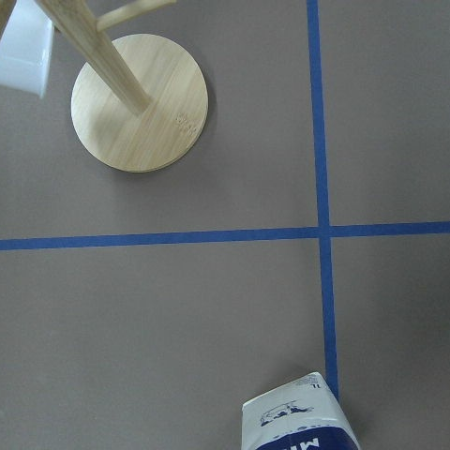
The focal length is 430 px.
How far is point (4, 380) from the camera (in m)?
0.400
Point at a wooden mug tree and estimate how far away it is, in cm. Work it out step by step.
Position in the image: (140, 96)
Edges: (73, 91), (190, 56)
Apparent size = sqrt((190 - 73)^2 + (91 - 56)^2) = 122 px
Physical size: about 11.2 cm
Depth = focal length * physical size / apparent size = 430 * 11.2 / 122 = 39.5 cm
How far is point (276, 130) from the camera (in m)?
0.391
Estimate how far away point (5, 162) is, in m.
0.414
